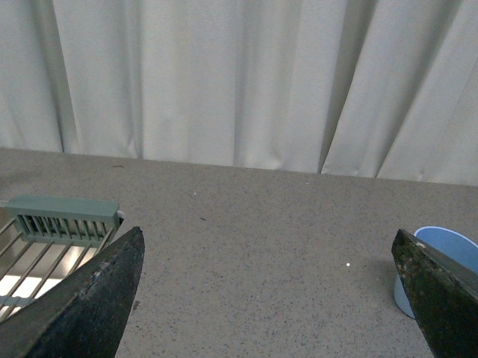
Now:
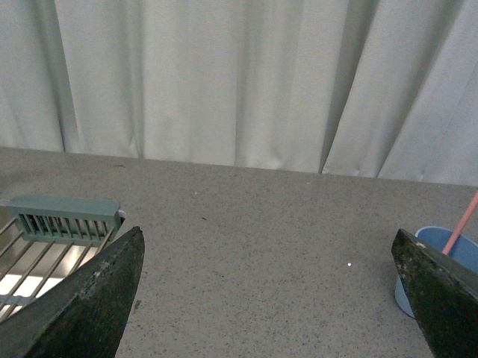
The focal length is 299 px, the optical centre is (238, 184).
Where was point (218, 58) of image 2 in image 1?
[216, 58]
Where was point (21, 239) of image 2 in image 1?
[20, 239]
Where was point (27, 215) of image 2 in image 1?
[25, 216]
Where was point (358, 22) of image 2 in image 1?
[356, 22]
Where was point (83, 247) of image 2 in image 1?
[82, 248]
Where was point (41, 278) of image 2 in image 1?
[40, 279]
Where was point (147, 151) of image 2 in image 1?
[146, 151]
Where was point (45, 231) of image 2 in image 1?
[44, 232]
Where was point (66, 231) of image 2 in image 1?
[64, 232]
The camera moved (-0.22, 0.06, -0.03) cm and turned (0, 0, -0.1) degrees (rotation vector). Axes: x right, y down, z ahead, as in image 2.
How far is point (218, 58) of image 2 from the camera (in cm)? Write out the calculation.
Match in image 1: (216, 58)
Lens distortion: small
Corrected for the turn = (216, 58) rotated by (0, 0, 0.1) degrees = (216, 58)
Parallax in x = 216 − 218 = -2 px, too small to triangulate
Depth ≈ 53.0 cm
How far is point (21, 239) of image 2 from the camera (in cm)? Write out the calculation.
Match in image 1: (20, 239)
Lens distortion: small
Corrected for the turn = (20, 239) rotated by (0, 0, 0.1) degrees = (20, 239)
Parallax in x = 20 − 21 = -1 px, too small to triangulate
Depth ≈ 50.2 cm
